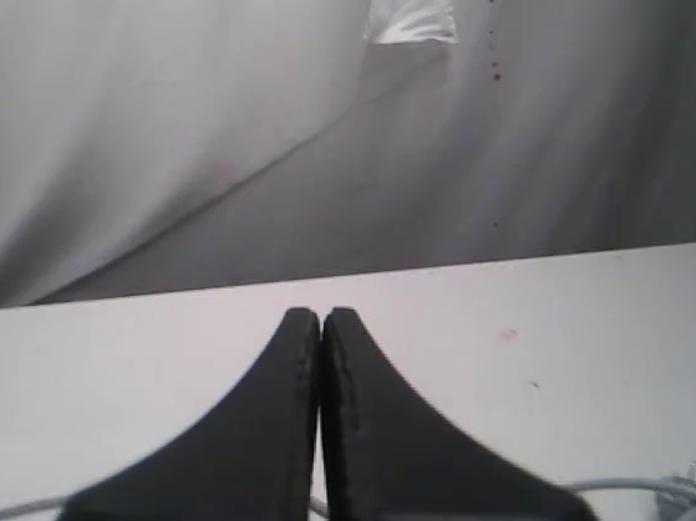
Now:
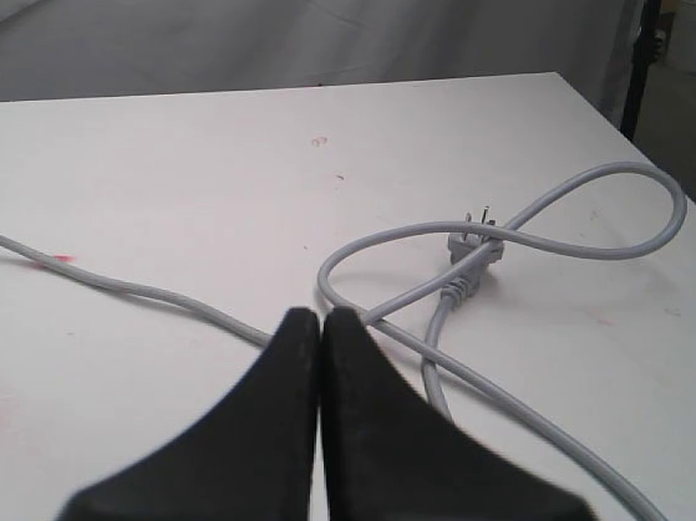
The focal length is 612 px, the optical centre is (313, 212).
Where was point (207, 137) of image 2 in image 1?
[400, 328]
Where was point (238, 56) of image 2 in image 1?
[416, 208]
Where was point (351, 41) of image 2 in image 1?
[528, 187]
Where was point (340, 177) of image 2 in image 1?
[534, 384]
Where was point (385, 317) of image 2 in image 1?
out of view
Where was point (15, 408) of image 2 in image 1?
out of view
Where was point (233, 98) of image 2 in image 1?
[420, 278]
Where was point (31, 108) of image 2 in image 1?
[248, 293]
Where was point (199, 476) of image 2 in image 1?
on the gripper
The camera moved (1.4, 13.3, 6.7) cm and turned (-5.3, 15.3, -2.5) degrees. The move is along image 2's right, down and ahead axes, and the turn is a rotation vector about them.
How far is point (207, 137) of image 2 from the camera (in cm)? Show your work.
Same point in image 1: (400, 328)
Lens distortion: small
Corrected for the turn = (400, 328) rotated by (5.3, -15.3, 2.5) degrees = (232, 270)
Parallax in y = 270 - 137 = 133 px
Pixels from centre = 270 - 212 = 58 px
Depth = (focal length * move down - pixels from centre * move ahead) / parallax = (612 * 13.3 - 58 * 6.7) / 133 = (8139.6 - 388.6) / 133 = 7751 / 133 = 58.3 cm
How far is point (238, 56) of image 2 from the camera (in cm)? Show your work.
Same point in image 1: (416, 208)
Lens distortion: small
Corrected for the turn = (416, 208) rotated by (5.3, -15.3, 2.5) degrees = (253, 152)
Parallax in y = 152 - 56 = 96 px
Pixels from centre = 152 - 212 = -60 px
Depth = (focal length * move down - pixels from centre * move ahead) / parallax = (612 * 13.3 - (-60) * 6.7) / 96 = (8139.6 - (-402)) / 96 = 8541.6 / 96 = 89.0 cm
